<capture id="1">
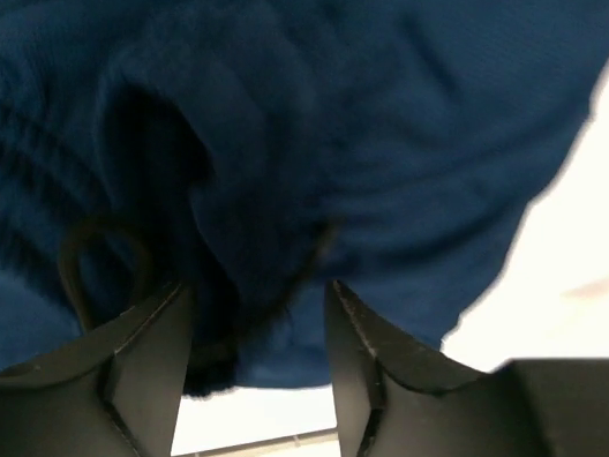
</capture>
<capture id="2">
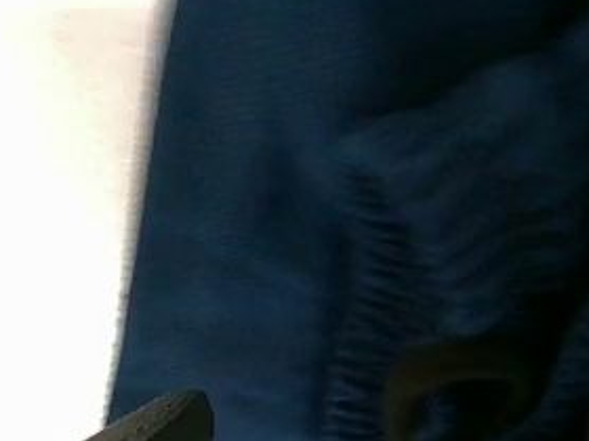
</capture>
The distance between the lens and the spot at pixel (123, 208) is 0.170 m.
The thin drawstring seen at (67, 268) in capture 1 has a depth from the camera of 0.153 m.
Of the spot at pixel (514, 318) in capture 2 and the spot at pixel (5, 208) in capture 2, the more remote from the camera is the spot at pixel (5, 208) in capture 2.
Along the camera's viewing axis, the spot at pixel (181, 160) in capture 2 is 0.159 m out.
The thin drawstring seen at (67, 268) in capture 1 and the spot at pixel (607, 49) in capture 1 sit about 0.209 m from each other.
